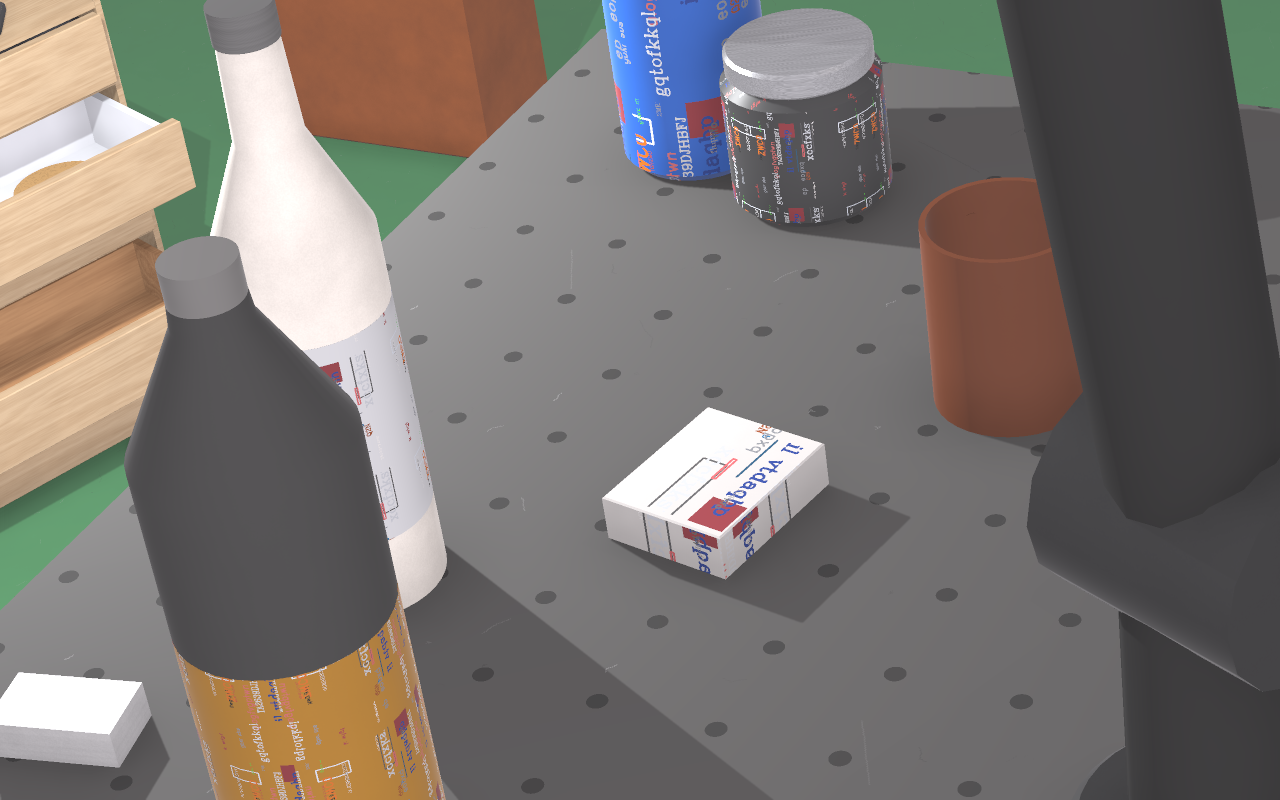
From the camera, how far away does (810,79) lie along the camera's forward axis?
1.553m

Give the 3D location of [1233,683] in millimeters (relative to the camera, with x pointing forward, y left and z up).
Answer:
(1048, -212, -101)

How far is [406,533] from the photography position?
1.348m

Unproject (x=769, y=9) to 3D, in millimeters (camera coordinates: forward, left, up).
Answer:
(3447, -152, 460)

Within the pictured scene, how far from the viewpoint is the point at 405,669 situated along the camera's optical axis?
44.10 inches

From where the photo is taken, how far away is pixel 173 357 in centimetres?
103.8

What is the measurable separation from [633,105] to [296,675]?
2.103ft

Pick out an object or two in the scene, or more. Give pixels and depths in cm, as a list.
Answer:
- jar (805, 117): 156.2 cm
- block (71, 719): 129.7 cm

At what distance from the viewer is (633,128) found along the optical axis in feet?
5.447

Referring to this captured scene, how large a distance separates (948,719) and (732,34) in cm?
49.5

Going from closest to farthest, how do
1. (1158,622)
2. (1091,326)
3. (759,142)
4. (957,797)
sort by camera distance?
(1091,326)
(1158,622)
(957,797)
(759,142)

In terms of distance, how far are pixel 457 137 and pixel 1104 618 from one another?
2.011 m

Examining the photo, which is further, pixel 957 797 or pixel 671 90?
pixel 671 90

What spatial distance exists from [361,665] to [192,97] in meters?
2.441

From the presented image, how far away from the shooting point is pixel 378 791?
1.122m

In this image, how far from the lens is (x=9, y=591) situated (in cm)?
266.5

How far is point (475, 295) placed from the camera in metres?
1.592

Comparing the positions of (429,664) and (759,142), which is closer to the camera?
(429,664)
